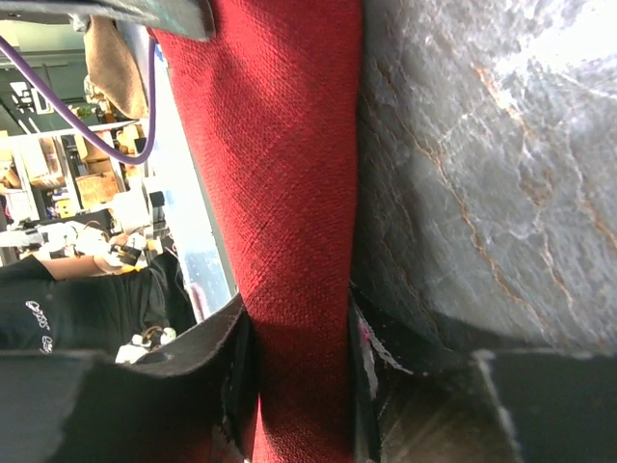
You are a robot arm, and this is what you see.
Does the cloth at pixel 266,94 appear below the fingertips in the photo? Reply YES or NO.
NO.

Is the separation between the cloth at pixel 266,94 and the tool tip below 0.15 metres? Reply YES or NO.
YES.

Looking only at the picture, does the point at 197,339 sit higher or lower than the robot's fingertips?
Lower.

